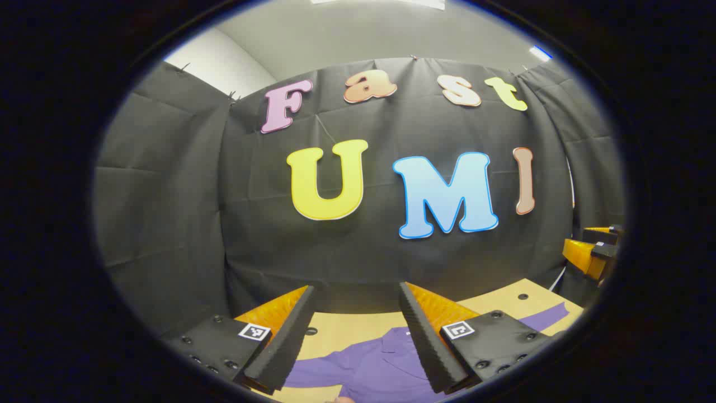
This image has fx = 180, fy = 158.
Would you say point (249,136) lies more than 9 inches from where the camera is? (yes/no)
Yes.
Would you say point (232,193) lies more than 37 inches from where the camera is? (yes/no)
No.
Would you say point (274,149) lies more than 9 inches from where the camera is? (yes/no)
Yes.
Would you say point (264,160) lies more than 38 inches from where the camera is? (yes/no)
No.
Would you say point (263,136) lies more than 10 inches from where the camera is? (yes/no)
Yes.
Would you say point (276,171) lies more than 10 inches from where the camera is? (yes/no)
Yes.
